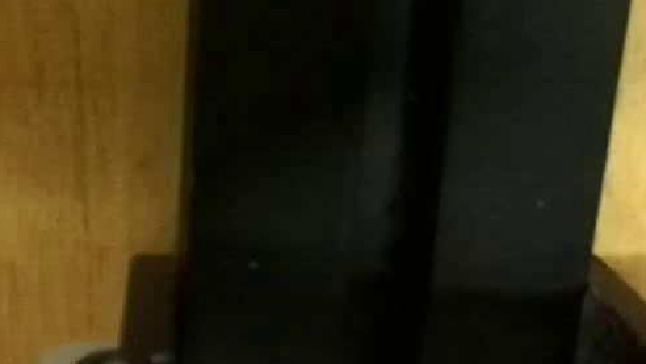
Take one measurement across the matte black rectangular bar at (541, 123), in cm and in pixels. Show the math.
True size ≈ 2.6 cm
Opposite edges: (443, 113), (610, 131)
Size in the image = √((610 - 443)² + (131 - 113)²) = 168 px
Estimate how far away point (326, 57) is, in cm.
13.8
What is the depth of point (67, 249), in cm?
17.1
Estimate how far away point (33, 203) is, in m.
0.169
